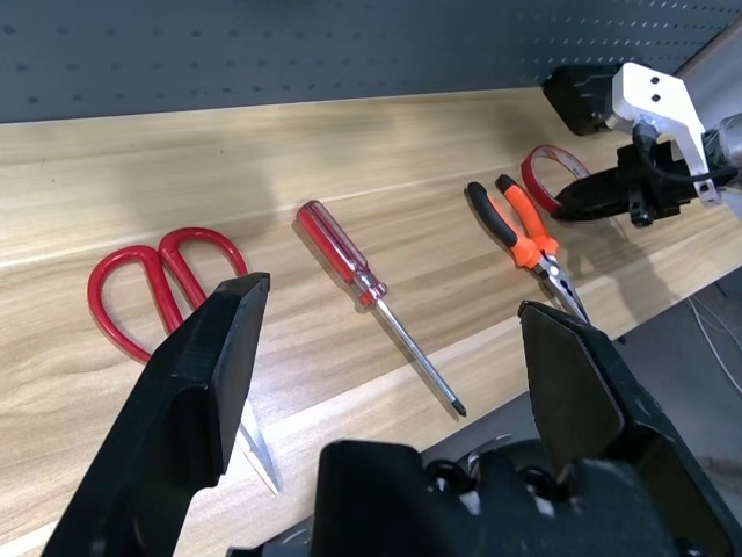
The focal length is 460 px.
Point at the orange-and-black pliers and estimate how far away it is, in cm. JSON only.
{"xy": [535, 252], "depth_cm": 38.3}
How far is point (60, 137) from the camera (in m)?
0.309
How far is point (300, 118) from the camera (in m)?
0.380
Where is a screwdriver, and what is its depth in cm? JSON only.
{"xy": [326, 232], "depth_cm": 32.0}
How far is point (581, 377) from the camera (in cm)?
9.3
